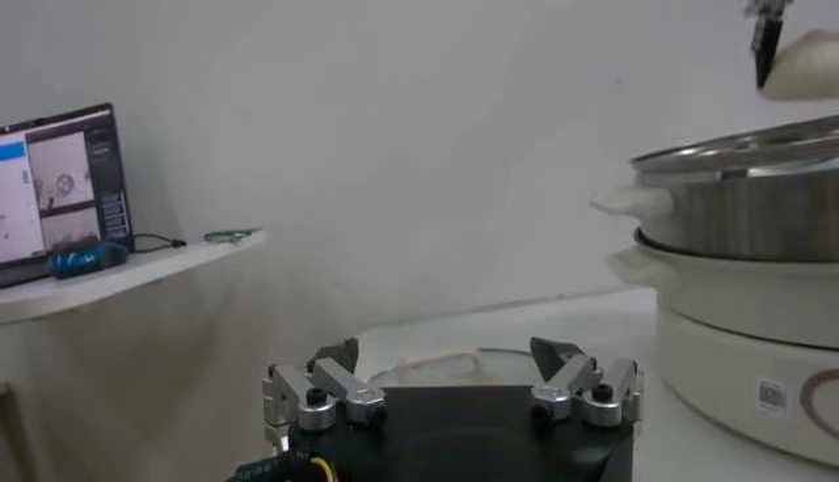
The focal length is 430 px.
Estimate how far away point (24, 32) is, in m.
0.789
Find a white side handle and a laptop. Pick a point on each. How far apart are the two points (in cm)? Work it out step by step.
White side handle: pixel (643, 203), depth ≈ 34.0 cm
Laptop: pixel (62, 181), depth ≈ 73.4 cm
Offset in the image plane ≈ 80.1 cm
Depth offset = 73.4 - 34.0 = 39.4 cm
Distance = sqrt(offset in the image plane^2 + depth offset^2) = sqrt(80.1^2 + 39.4^2) = 89.3 cm
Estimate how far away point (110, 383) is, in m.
0.890
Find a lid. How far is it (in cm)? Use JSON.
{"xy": [736, 152], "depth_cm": 27.5}
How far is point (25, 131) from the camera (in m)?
0.748
